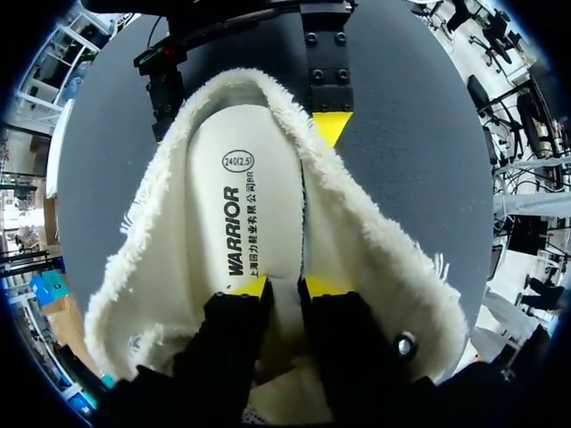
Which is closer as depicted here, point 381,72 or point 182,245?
point 182,245

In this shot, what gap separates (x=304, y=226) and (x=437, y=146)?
12.8 cm

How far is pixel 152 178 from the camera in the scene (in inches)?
2.50

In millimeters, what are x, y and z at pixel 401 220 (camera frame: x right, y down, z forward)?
(79, 8, 114)

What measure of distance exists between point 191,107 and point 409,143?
0.14 m

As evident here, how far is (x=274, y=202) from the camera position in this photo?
9.7 centimetres

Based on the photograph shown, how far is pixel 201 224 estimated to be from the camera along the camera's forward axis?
0.315ft

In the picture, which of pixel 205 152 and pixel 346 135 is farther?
pixel 346 135

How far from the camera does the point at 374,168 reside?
11.4 cm

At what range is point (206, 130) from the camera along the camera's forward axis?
93mm

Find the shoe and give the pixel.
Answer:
(374, 267)

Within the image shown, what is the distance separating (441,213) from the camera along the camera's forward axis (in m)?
0.11

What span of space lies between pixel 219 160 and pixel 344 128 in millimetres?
83

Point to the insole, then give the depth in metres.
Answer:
(258,223), 0.098 metres

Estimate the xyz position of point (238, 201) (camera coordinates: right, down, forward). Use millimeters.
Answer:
(-26, -4, 97)

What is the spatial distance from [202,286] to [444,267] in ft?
0.59

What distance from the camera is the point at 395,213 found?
114 mm

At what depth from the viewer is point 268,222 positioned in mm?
98
